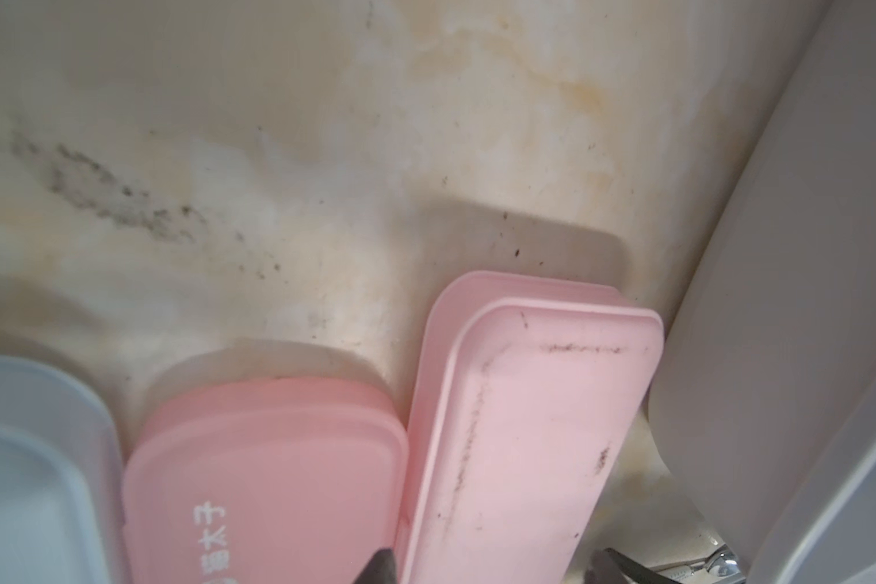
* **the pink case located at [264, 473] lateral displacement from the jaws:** left 6 cm
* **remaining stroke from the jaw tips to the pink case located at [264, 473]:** 2 cm
